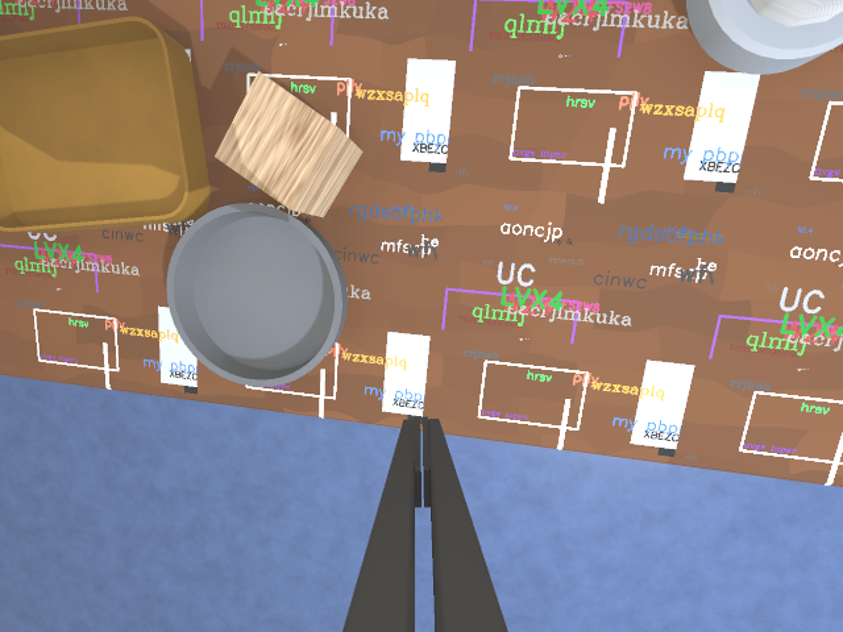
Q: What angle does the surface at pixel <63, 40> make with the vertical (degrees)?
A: 0 degrees
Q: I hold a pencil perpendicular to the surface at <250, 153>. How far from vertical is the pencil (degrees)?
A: 0 degrees
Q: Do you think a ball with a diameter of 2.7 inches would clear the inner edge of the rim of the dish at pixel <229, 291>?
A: Yep
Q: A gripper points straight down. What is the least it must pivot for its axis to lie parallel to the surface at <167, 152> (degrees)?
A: 90 degrees
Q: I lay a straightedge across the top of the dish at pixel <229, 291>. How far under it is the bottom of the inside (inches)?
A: 0.6 inches
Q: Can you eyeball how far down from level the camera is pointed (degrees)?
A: 78 degrees
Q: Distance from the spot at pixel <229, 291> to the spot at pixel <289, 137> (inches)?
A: 4.7 inches
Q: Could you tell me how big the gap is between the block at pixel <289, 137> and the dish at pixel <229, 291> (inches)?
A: 0.3 inches
